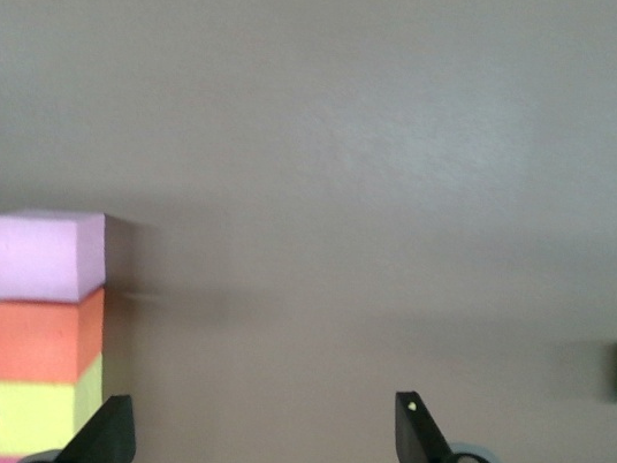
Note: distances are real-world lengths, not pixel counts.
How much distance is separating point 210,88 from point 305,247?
156 mm

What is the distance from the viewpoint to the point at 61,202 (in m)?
0.36

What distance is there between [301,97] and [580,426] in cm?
42.7

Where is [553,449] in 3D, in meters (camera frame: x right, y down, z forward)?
(0.248, 0.222, 0.453)

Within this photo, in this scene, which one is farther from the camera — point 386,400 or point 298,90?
point 386,400

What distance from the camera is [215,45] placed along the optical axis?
362mm

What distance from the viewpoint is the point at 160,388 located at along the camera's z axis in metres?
0.40

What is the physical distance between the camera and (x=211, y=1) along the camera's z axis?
0.36m

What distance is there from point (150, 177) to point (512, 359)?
37.7 cm

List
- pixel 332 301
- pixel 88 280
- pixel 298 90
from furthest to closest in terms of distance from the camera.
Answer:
1. pixel 332 301
2. pixel 298 90
3. pixel 88 280

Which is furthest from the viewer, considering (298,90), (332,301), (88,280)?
(332,301)

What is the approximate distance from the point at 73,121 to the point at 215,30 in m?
0.14

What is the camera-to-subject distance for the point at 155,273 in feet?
1.26

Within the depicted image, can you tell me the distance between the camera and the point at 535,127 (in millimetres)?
404

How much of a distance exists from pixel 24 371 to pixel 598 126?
521mm

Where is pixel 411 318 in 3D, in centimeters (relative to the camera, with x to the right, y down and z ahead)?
(9.5, 8.1, 41.6)

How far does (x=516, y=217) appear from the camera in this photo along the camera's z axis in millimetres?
414

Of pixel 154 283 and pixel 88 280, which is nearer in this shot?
pixel 88 280

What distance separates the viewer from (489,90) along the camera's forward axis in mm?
394

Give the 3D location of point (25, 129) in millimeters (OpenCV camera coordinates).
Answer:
(-230, -83, 354)

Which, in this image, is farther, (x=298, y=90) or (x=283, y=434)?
(x=283, y=434)

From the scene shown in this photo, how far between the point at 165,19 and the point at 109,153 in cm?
11.8

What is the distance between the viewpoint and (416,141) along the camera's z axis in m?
0.39
